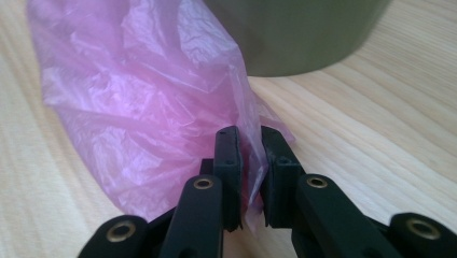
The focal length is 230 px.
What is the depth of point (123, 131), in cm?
11.1
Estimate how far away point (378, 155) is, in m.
0.114
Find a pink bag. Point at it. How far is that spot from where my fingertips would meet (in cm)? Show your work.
Where the fingertips would meet: pixel (246, 146), depth ≈ 11.2 cm
Pink bag: pixel (144, 83), depth ≈ 13.5 cm
Forward = object depth - fingertip depth = 13.5 - 11.2 = 2.3 cm
Right of the fingertips ≈ -5.7 cm
Down from the fingertips ≈ -3.5 cm
Distance = √(forward² + right² + down²) = √(2.3² + (-5.7)² + (-3.5)²) = 7.1 cm
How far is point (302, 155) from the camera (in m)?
0.116
